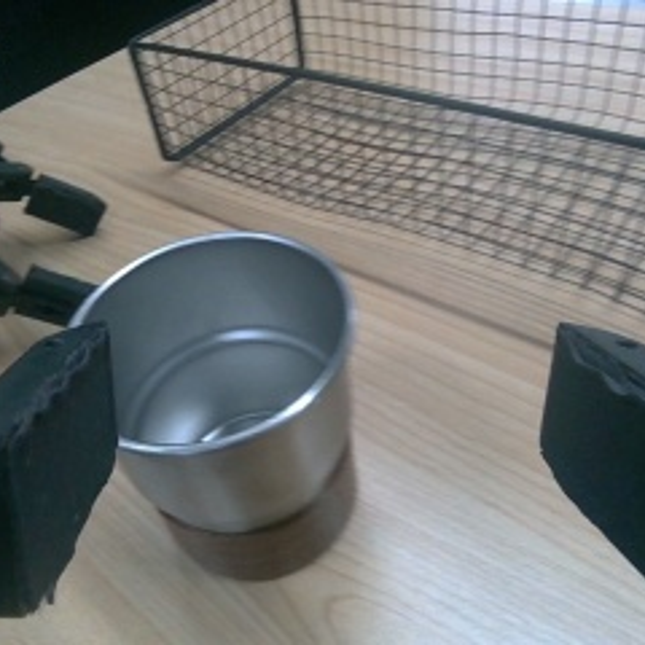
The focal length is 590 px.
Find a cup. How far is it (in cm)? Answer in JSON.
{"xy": [229, 391], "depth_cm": 21.1}
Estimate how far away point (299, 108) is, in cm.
41.4
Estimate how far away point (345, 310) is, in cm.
15.2
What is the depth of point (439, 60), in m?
0.436
